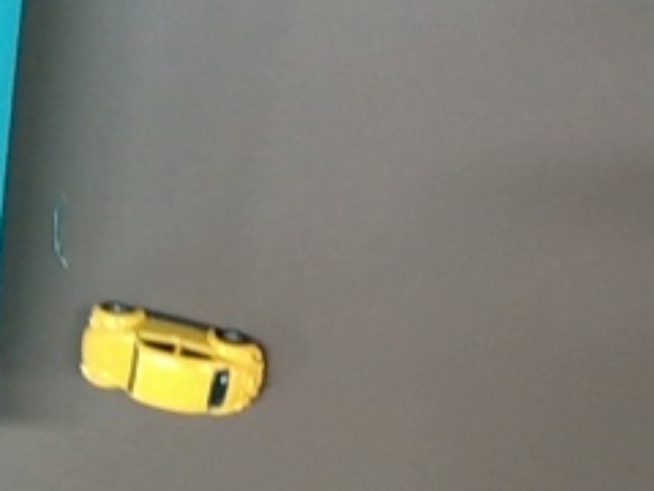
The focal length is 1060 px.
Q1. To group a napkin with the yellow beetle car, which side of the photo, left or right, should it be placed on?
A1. Left

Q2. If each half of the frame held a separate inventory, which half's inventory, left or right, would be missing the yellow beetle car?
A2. Right

